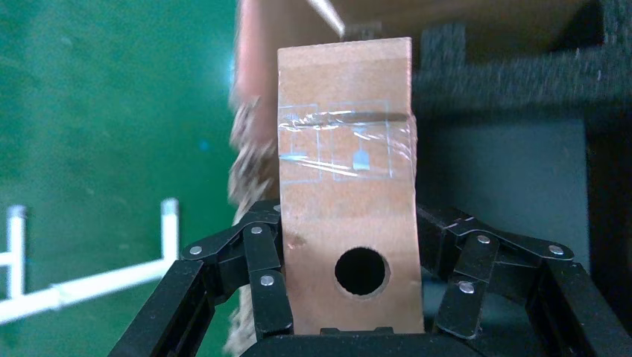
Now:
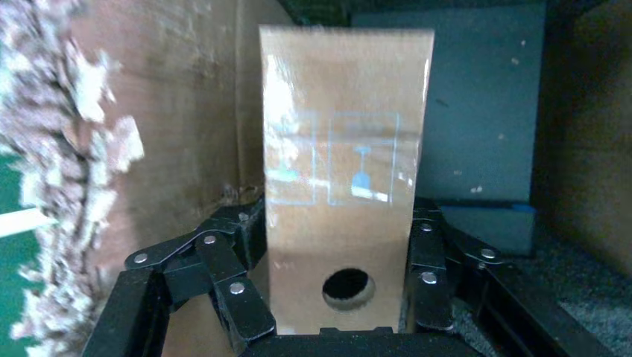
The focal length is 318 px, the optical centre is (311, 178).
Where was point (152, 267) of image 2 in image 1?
on the gripper
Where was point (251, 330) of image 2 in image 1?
on the gripper
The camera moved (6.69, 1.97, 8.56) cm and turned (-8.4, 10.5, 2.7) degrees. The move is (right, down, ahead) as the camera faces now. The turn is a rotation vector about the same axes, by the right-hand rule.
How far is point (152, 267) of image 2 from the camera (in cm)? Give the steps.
Match in image 1: it moves with the camera, so can't triangulate
Depth ≈ 10.2 cm
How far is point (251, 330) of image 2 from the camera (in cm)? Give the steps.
Match in image 1: it moves with the camera, so can't triangulate
Depth ≈ 7.5 cm
